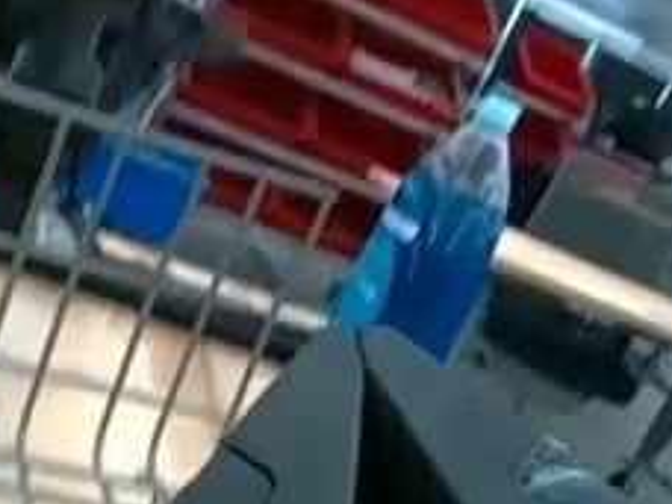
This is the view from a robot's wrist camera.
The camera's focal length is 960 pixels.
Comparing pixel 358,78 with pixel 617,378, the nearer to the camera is pixel 617,378.
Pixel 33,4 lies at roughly 1.8 feet from the camera.
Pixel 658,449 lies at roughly 11.8 feet from the camera.
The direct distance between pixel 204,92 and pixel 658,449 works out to 7.1 feet.
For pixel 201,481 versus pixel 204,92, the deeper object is pixel 204,92.
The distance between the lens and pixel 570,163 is 11.3 feet.
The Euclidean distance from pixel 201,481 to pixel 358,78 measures 12.6 feet.
